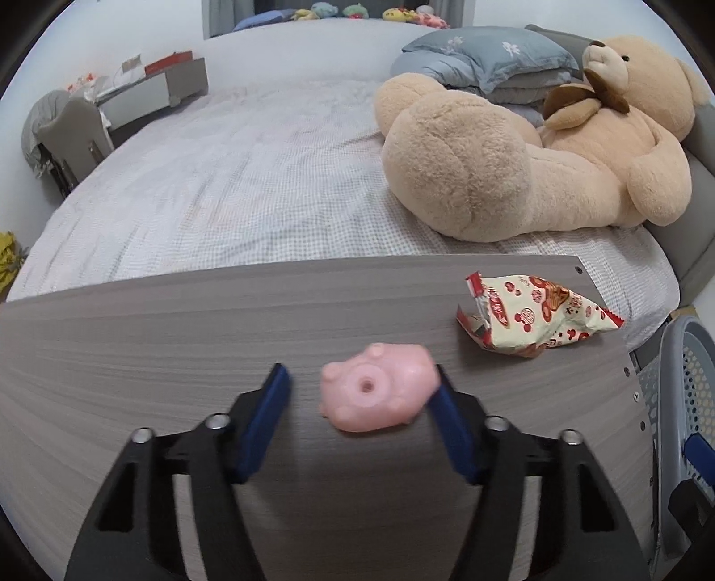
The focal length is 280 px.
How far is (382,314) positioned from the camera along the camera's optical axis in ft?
0.491

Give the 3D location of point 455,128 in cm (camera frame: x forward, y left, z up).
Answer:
(20.1, -8.8, 15.3)

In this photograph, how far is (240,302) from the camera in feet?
0.495

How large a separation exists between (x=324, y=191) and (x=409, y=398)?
0.370 meters

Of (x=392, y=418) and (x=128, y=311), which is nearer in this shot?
(x=392, y=418)

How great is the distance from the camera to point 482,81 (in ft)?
1.926

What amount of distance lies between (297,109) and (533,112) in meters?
0.863

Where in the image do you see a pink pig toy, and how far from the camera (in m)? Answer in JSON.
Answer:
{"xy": [380, 388], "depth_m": 0.096}

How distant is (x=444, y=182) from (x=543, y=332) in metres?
0.173

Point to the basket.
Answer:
[684, 402]

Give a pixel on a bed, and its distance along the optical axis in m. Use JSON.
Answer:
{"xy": [250, 179], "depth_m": 0.420}

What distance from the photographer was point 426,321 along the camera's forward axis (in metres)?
0.148

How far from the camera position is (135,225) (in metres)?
0.350

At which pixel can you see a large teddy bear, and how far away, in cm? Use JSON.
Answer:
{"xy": [536, 148], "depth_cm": 31.9}

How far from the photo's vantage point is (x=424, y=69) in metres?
0.656

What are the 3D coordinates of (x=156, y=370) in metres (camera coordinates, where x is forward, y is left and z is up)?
(0.121, 0.115, -0.040)

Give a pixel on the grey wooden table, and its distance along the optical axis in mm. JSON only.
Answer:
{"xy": [134, 340], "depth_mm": 130}

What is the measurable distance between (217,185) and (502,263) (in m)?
0.459

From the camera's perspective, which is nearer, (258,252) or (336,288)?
(336,288)

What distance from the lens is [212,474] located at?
50mm

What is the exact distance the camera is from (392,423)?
9.8 centimetres

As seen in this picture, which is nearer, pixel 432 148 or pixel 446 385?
pixel 446 385
